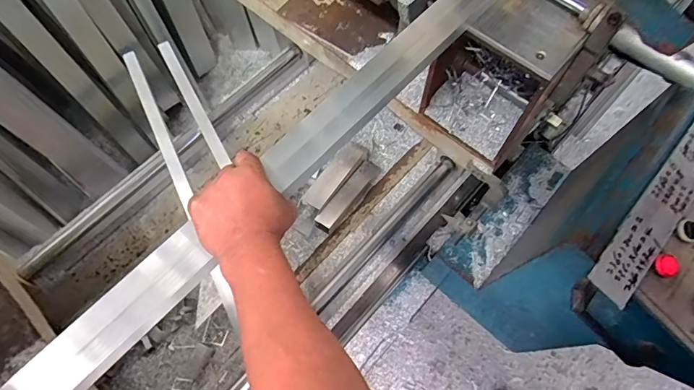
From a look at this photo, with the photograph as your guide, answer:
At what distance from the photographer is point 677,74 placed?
562 mm

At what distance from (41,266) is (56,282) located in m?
0.043

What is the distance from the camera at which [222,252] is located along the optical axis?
0.425 m

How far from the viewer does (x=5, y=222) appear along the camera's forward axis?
1.226 m

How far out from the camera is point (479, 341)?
1346mm

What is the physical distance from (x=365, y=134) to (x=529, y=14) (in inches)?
19.88

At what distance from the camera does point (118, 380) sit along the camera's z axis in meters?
0.829

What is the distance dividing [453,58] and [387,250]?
14.92 inches

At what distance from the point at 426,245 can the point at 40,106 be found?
1.055 meters

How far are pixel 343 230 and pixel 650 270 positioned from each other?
1.775 ft

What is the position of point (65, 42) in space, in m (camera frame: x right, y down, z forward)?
(-0.746, -0.403, 1.175)

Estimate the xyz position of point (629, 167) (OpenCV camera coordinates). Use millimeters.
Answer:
(381, -38, 598)

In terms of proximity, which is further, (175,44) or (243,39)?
(243,39)

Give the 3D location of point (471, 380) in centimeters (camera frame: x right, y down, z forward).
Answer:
(36.7, 54.6, 130.5)

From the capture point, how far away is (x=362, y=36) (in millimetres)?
923

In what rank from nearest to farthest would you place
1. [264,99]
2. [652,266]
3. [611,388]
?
[652,266] → [264,99] → [611,388]

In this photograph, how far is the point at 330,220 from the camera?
3.063 ft

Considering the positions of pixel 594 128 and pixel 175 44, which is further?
pixel 594 128

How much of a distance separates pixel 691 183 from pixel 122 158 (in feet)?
5.077

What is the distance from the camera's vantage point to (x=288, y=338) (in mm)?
329

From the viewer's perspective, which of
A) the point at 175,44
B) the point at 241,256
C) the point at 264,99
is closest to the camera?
the point at 241,256

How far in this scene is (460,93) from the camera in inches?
32.25

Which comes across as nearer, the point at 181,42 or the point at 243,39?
the point at 181,42
